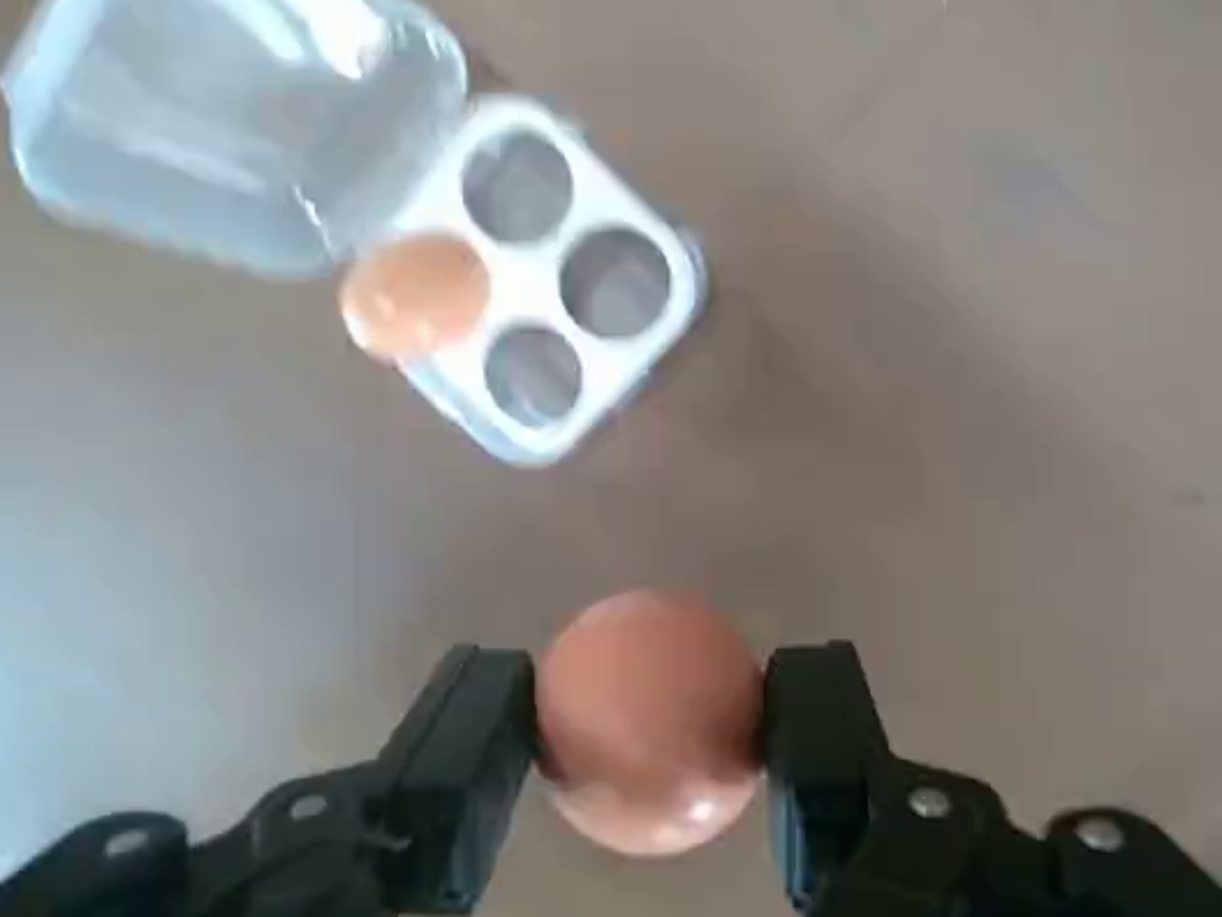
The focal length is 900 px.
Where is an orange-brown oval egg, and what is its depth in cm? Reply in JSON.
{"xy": [651, 723], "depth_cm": 12.4}
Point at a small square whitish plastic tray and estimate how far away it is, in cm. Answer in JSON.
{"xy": [577, 285], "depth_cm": 32.2}
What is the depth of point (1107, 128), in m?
0.293
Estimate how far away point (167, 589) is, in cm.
40.9
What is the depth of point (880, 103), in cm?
30.4
